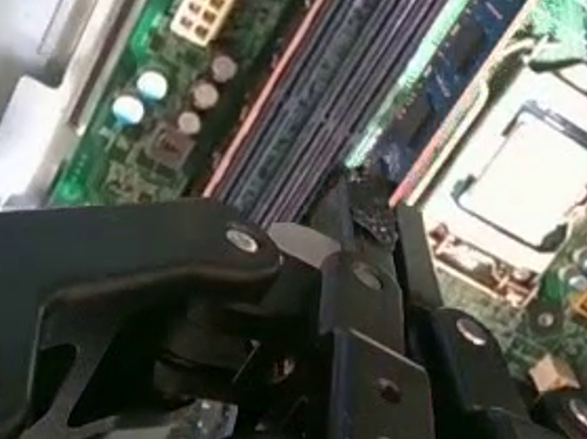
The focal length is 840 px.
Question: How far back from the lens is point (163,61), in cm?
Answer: It's about 22.9 cm away.

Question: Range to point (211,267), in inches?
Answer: Somewhere near 4.0 in.

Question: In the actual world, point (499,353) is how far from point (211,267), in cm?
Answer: roughly 4.9 cm

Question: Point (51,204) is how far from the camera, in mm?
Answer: Depth: 250 mm.

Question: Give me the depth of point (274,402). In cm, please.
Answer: Maybe 10.7 cm.

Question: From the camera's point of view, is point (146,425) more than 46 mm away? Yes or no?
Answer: yes

